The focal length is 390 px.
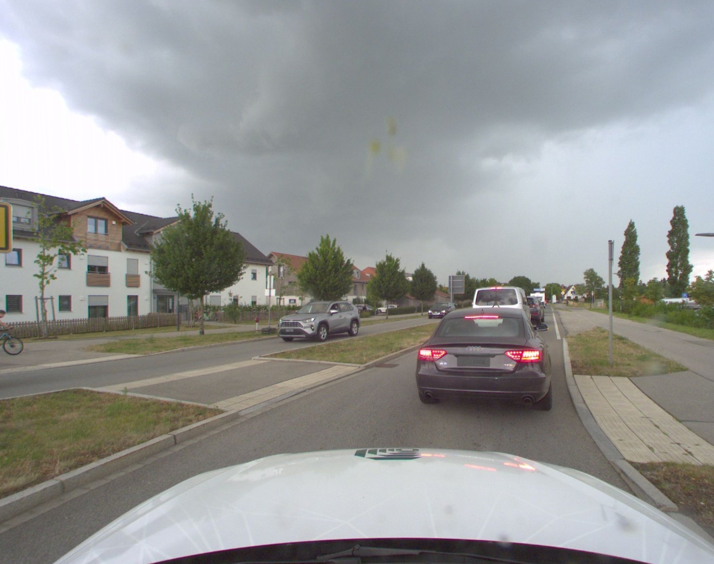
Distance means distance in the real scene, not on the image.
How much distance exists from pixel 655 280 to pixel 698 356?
1667 inches

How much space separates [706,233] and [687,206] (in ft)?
215

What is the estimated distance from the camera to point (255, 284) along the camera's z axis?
147 ft

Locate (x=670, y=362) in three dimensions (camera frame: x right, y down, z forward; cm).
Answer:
(668, 169, 788)

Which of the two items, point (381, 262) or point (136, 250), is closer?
point (136, 250)

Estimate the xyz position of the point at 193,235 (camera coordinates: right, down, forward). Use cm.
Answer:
(-794, -220, 1985)

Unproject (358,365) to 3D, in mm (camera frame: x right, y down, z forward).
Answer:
(56, 1954, 9238)

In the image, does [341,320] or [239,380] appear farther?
[341,320]

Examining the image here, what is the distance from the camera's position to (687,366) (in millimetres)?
7565

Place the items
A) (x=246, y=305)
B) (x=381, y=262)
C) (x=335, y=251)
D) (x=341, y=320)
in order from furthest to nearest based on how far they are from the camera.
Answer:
(x=381, y=262)
(x=246, y=305)
(x=335, y=251)
(x=341, y=320)

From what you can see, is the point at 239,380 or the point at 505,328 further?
the point at 239,380

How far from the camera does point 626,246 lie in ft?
220

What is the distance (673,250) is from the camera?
64.2 metres

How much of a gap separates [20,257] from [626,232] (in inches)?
3227

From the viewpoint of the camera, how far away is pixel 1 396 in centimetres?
701

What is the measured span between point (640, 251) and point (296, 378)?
77.4 metres

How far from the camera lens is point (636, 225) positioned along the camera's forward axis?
66432 mm

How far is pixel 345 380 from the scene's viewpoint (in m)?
7.78

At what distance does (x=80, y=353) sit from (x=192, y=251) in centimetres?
682

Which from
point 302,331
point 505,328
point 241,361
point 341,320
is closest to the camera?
point 505,328

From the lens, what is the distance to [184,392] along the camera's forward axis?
6853 mm

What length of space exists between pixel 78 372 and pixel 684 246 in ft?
265

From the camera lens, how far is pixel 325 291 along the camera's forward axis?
2985cm
